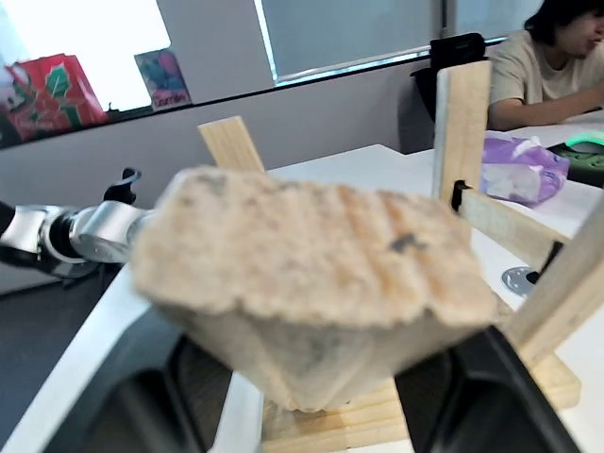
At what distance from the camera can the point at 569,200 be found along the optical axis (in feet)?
1.521

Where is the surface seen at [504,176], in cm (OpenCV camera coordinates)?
(32.6, -10.7, 46.9)

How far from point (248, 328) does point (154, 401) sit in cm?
2.5

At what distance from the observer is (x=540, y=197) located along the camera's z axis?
452 millimetres

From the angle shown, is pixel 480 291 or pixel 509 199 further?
pixel 509 199

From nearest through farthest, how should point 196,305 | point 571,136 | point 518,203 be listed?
point 196,305 → point 518,203 → point 571,136

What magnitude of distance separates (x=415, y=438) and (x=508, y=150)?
0.542 metres

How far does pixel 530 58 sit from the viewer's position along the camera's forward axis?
912 millimetres

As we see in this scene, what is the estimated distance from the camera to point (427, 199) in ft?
0.200

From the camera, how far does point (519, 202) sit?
1.545 feet

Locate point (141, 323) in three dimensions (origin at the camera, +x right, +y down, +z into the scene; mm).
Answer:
(-35, 17, 61)

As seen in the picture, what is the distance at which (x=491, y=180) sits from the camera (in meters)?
0.488

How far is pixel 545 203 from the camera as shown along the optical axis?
46.6cm

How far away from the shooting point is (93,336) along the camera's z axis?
1.177 ft

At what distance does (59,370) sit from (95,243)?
14.8cm

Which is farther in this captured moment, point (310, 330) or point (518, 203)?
point (518, 203)

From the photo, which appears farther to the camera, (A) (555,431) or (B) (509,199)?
(B) (509,199)

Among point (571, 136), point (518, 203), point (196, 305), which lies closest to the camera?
point (196, 305)

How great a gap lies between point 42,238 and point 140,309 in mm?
141

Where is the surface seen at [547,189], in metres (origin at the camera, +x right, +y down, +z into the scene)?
(0.383, -0.082, 0.452)

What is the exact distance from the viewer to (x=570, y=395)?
8.14 inches

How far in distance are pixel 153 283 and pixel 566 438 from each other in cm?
7.1

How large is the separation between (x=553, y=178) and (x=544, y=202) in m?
0.039
